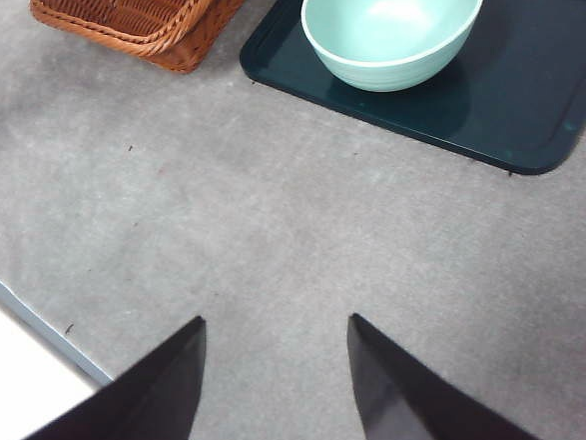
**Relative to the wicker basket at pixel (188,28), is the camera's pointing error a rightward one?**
yes

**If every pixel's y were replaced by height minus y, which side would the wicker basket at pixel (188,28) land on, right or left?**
left

